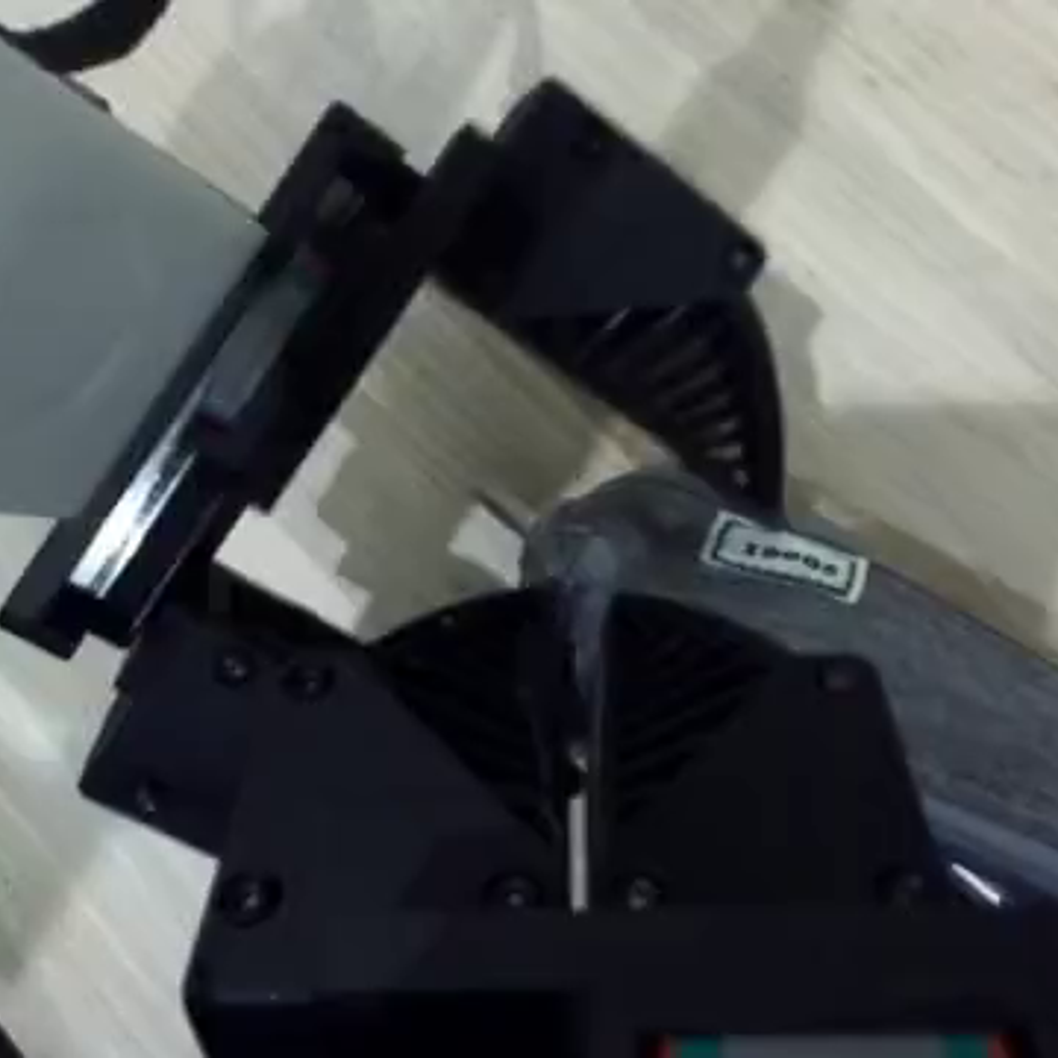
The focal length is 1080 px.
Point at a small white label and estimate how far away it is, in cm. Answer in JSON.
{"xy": [789, 553], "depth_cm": 24.6}
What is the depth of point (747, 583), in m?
0.238
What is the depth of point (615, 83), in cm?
30.6
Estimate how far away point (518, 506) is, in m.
0.316
